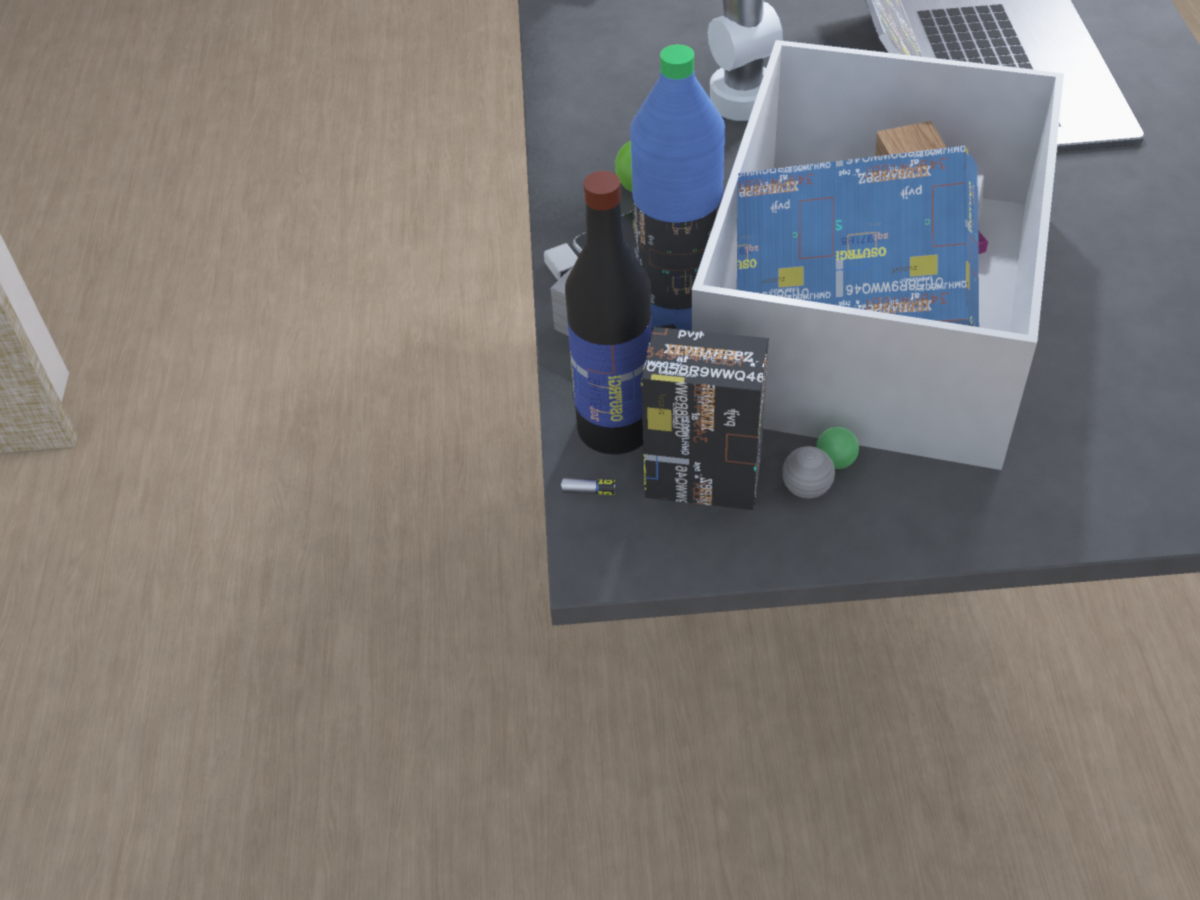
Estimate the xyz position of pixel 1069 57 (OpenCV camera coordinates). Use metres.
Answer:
(0.581, -0.486, 1.693)

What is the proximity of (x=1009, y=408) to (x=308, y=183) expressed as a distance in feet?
6.66

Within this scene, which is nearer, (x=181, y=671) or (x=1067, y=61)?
(x=1067, y=61)

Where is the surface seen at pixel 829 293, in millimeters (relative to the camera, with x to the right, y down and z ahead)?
(214, -146, 1273)

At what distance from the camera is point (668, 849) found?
1916 millimetres

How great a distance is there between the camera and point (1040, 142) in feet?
4.80

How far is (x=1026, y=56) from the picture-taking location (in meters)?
1.70

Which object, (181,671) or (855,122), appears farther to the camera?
(181,671)

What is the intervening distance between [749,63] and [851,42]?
0.22 metres

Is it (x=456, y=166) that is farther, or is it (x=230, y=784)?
(x=456, y=166)

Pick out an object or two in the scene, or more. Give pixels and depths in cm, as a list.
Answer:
- battery (588,486): 128.5 cm
- bottle (675,184): 127.3 cm

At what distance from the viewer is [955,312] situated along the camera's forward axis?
1.22 metres

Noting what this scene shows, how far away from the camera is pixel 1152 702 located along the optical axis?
203.0 centimetres

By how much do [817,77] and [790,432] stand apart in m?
0.42

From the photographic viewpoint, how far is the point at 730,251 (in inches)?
53.67

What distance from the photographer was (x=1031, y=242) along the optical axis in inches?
52.34

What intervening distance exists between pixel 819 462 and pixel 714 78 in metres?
0.62

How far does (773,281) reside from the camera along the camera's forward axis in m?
1.30
